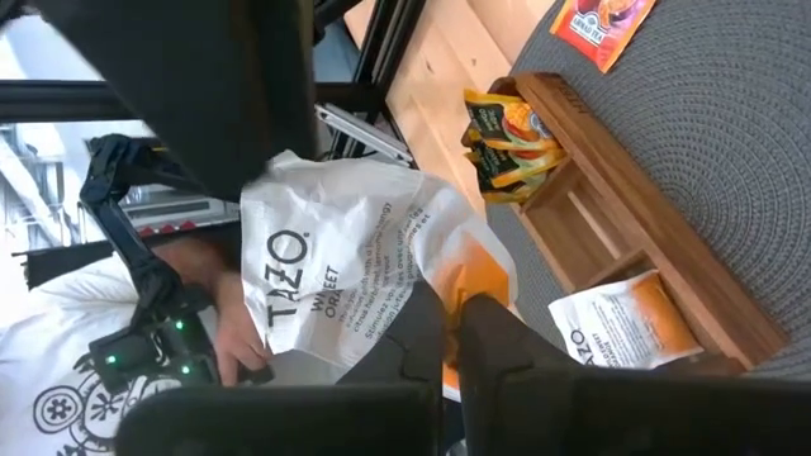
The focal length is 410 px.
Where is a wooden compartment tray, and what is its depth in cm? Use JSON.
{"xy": [610, 229], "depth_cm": 31.3}
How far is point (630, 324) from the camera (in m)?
0.277
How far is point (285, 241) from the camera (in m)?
0.106
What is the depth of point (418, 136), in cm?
53.8
